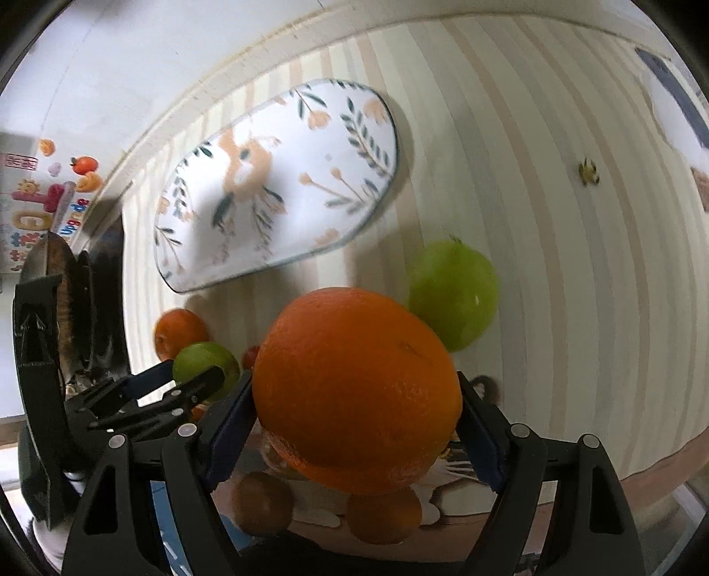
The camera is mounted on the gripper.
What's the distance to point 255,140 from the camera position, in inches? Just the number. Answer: 8.5
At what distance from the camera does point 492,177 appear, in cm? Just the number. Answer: 15.8
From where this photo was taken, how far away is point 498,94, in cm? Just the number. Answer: 15.0
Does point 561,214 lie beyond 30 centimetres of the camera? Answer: no
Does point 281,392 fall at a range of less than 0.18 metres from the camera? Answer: yes
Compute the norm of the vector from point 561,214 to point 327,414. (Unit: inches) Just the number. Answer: 7.4
